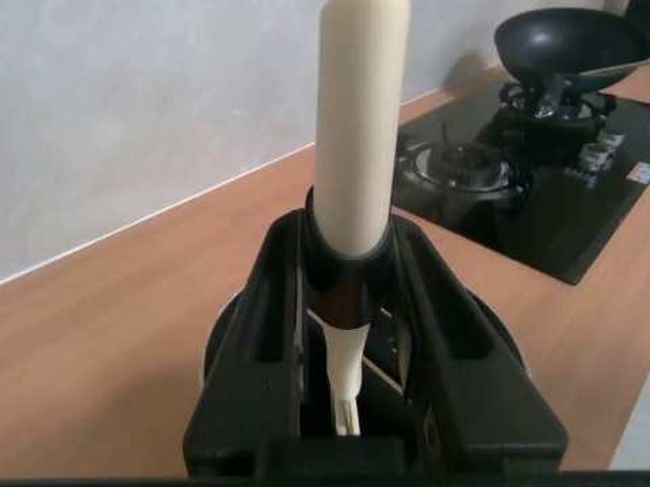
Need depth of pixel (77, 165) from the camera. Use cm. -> 56.3 cm.
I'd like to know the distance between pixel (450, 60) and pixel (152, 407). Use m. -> That's roughly 0.977 m.
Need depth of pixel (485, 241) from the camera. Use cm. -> It's roughly 56.0 cm from the lens.
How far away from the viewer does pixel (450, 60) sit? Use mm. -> Pixel (450, 60) sits about 1041 mm away.
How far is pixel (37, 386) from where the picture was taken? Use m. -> Pixel (37, 386) sits about 0.404 m away.
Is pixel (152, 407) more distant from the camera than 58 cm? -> No.
